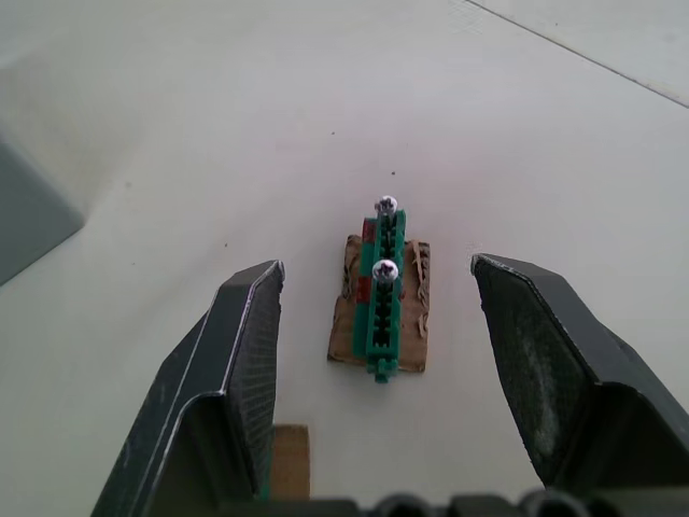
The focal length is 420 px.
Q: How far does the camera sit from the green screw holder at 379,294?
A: Approximately 5 inches.
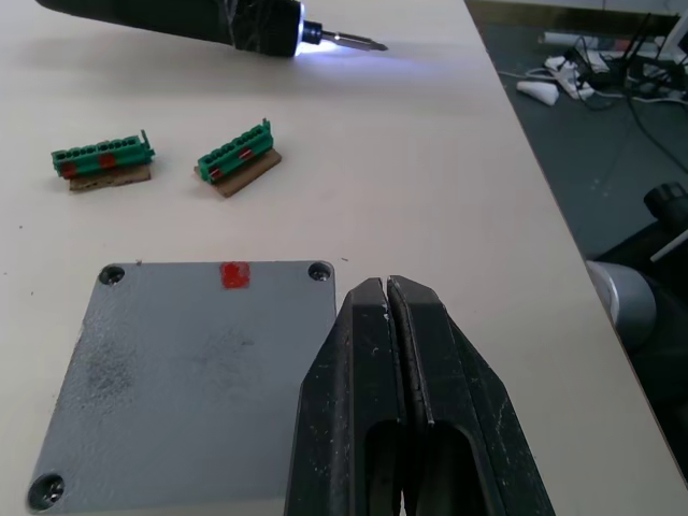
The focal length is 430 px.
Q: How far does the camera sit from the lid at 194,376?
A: Approximately 4 inches.
